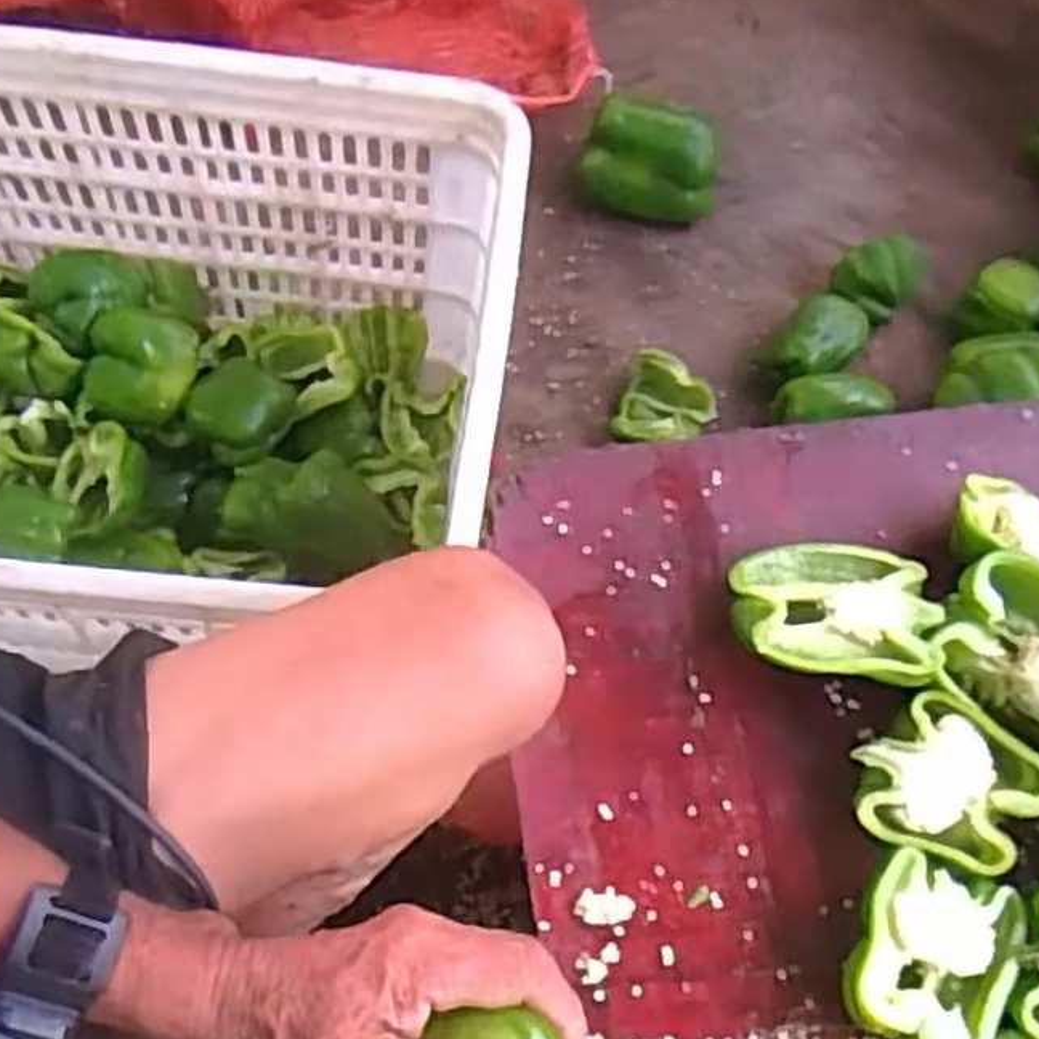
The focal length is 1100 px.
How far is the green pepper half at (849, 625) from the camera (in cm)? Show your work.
Edges: (727, 591), (945, 621)
Actual size ≈ 10.6 cm
Size in pixels = √((945 − 727)² + (621 − 591)²) = 220 px
Distance = focal length × actual size ÷ size in pixels = 1100 × 10.6 ÷ 220 = 53.0 cm
